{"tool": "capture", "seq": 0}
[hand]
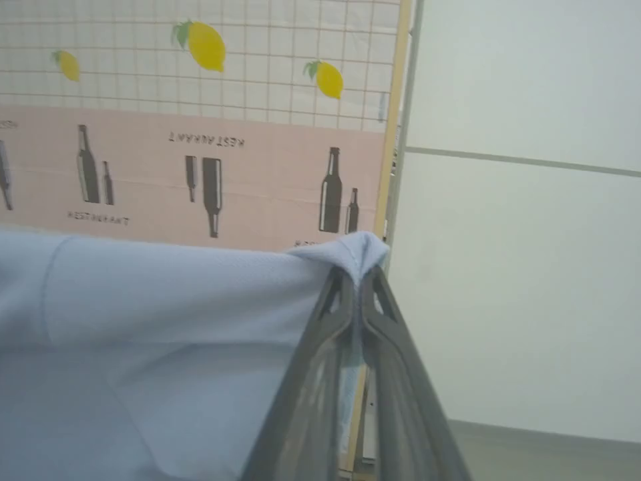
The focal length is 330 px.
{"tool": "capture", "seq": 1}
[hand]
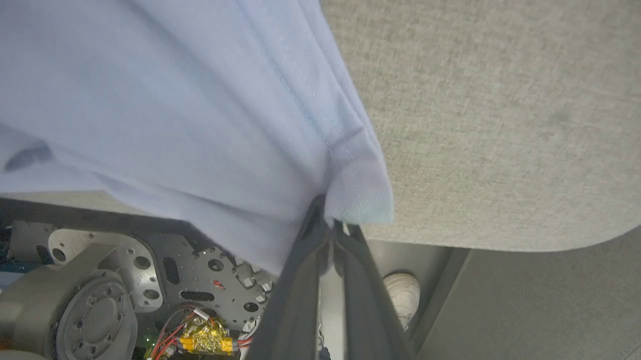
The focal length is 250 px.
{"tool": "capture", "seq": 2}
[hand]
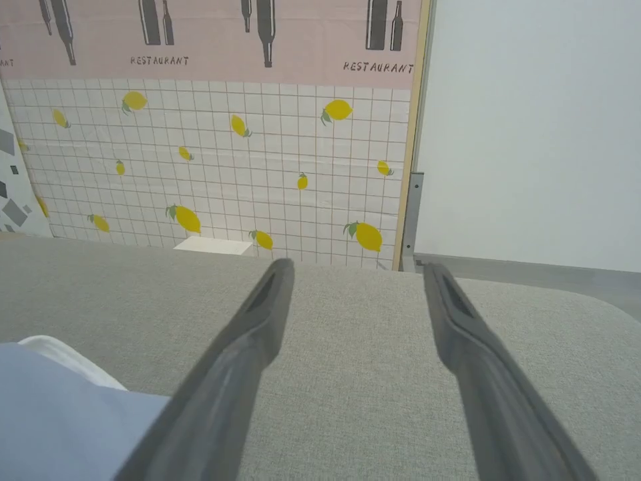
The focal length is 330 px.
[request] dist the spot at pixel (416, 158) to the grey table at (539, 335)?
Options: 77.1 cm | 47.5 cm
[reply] 77.1 cm
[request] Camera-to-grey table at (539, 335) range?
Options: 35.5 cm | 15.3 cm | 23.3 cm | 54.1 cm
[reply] 35.5 cm
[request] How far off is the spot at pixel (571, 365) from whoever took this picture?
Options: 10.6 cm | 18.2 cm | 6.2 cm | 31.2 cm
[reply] 31.2 cm
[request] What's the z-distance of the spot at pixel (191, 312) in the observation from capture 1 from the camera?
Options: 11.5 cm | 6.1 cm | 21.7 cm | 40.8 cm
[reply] 40.8 cm
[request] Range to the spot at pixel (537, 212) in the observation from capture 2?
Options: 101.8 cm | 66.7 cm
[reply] 101.8 cm
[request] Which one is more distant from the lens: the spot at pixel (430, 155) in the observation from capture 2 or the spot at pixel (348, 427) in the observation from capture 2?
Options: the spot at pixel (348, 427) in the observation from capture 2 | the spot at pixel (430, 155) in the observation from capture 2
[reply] the spot at pixel (430, 155) in the observation from capture 2
